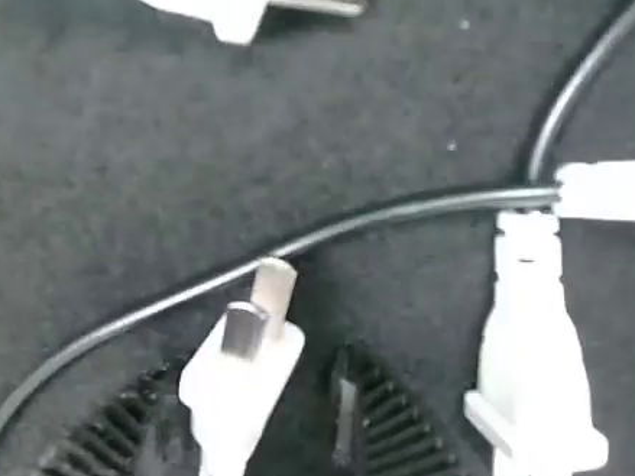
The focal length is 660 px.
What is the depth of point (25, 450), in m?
0.139
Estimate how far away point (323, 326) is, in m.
0.120
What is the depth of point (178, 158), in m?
0.107
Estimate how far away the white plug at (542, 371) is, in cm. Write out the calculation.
Physical span ≈ 1.8 cm
Edges: (478, 386), (584, 362)
Span in the image = sqrt((584 - 478)^2 + (386 - 362)^2) = 109 px
Depth = focal length * physical span / span in the image = 660 * 1.8 / 109 = 10.9 cm
